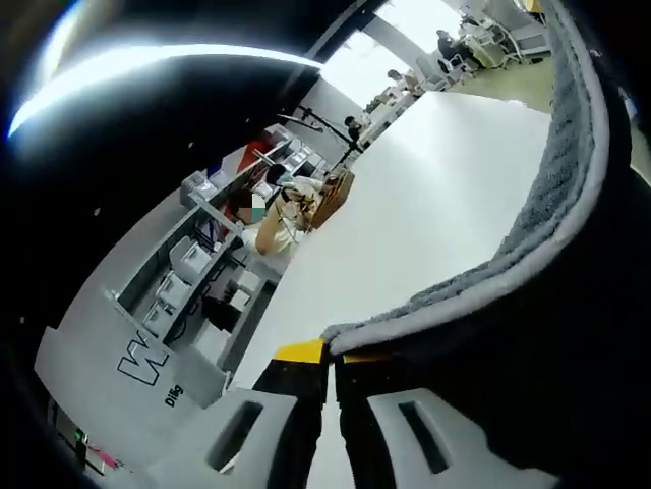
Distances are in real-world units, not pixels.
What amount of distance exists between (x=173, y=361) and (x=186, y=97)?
3.250 meters

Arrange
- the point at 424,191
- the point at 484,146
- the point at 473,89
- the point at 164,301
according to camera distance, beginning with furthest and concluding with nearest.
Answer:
1. the point at 473,89
2. the point at 164,301
3. the point at 424,191
4. the point at 484,146

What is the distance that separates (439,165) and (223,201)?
2981 mm

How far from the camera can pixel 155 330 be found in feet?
4.422

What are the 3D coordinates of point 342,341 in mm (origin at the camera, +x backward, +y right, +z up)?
(-91, 6, -44)

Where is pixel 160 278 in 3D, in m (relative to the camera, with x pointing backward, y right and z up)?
(-1.834, -1.891, -0.375)

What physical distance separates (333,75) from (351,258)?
580.6 centimetres

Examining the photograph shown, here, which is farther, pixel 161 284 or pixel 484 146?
pixel 161 284

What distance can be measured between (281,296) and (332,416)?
768mm

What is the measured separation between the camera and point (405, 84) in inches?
119.88

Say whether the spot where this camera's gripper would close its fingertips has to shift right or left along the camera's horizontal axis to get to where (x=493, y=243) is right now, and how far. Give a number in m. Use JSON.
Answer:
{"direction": "right", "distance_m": 0.196}

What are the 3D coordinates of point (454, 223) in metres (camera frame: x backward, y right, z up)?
(-0.283, 0.188, 0.032)

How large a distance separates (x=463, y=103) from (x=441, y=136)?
196mm

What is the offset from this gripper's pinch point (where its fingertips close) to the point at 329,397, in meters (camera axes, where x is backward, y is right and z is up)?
(-0.141, 0.003, -0.180)

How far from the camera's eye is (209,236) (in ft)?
8.501

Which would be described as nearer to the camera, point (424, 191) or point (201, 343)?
point (424, 191)

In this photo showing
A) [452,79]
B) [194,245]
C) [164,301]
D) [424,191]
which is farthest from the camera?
[452,79]

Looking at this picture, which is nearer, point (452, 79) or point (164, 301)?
point (164, 301)

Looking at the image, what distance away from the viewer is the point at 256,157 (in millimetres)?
3763

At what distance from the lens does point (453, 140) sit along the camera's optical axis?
17.06 inches

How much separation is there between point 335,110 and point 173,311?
5496 mm

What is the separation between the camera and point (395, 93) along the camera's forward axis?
2.753m

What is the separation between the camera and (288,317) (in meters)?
0.675

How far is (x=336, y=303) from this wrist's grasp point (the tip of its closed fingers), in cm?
35.1

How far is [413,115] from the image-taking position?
40.16 inches

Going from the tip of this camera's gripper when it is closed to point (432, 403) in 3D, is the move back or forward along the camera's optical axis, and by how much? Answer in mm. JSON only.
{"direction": "back", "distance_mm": 77}

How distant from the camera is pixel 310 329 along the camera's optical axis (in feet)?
1.585
